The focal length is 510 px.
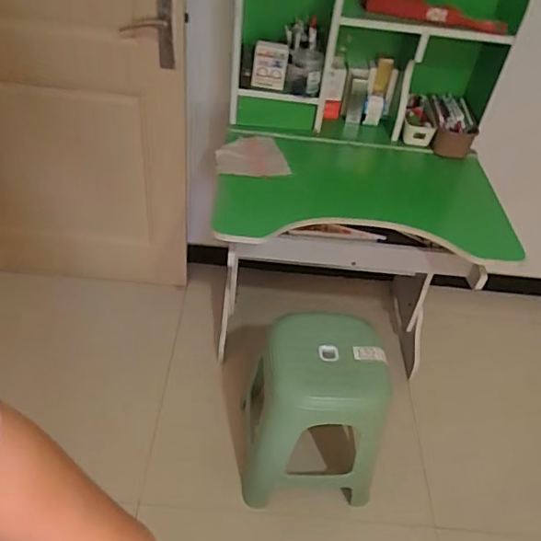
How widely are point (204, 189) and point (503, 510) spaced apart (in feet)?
4.328

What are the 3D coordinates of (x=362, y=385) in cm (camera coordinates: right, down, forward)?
(20.4, 25.2, 112.4)

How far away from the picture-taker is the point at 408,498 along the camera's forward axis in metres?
1.416

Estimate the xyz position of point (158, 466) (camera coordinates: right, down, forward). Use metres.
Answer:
(-0.327, 0.573, 1.495)

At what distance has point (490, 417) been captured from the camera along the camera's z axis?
1713 millimetres

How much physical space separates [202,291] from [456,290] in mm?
993

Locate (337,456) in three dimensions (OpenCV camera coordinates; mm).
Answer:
(166, 463, 1267)

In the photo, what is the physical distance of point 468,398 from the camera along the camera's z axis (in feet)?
5.577

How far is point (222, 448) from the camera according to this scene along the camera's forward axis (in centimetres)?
149.9

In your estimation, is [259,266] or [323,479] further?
[259,266]

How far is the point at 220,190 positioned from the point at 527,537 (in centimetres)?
135.7

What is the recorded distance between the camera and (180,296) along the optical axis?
1.828 meters

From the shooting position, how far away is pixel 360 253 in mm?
1242

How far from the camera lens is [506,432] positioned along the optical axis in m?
1.694

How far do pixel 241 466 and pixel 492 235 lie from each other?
3.209 ft

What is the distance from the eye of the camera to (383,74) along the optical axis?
51.68 inches

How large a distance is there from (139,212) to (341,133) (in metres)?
0.742

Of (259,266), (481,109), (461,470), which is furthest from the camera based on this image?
(259,266)

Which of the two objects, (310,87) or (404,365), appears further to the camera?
(404,365)

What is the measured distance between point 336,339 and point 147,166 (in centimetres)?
87.4

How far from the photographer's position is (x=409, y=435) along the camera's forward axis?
1.531m

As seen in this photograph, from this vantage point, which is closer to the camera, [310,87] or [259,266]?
[310,87]

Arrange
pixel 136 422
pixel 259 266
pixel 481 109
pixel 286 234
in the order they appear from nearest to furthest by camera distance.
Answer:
pixel 286 234
pixel 481 109
pixel 136 422
pixel 259 266
